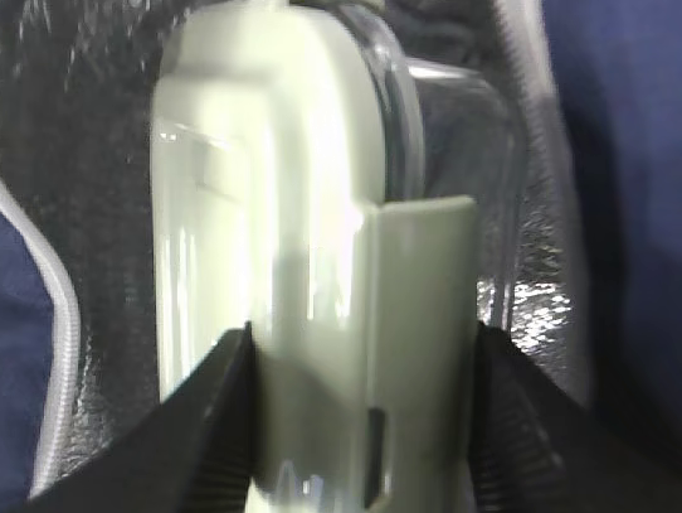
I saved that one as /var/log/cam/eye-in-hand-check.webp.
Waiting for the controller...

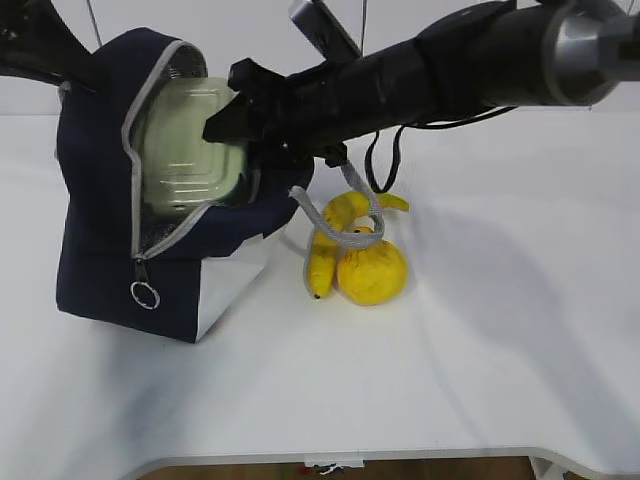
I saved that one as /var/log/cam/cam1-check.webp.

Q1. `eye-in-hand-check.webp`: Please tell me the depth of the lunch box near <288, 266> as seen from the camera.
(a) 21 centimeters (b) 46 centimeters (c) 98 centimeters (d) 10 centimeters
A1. (d)

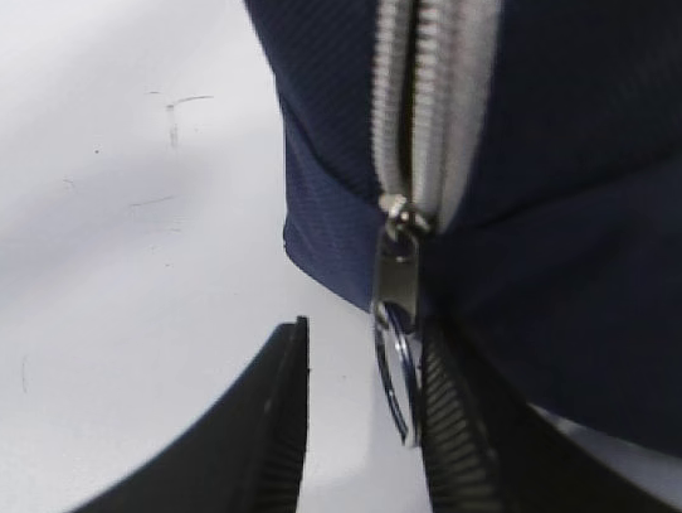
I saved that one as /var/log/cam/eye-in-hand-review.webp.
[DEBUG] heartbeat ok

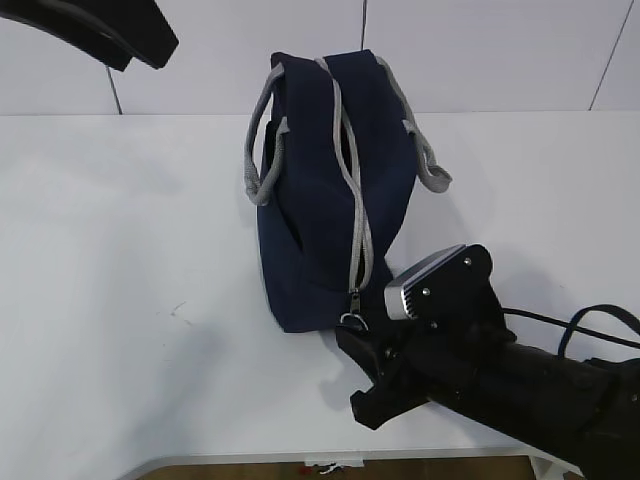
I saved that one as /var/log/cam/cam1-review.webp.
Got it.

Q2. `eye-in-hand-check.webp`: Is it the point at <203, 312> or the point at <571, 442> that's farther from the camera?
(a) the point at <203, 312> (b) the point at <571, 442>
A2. (a)

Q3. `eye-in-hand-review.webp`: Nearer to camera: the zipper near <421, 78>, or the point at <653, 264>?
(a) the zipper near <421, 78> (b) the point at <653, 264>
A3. (a)

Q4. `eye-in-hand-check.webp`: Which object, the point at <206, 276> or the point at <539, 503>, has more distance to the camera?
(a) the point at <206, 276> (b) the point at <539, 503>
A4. (a)

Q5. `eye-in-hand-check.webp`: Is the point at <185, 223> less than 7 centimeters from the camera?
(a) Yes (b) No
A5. (b)

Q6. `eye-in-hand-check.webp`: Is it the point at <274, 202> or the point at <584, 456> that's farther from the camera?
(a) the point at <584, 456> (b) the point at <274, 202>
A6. (b)

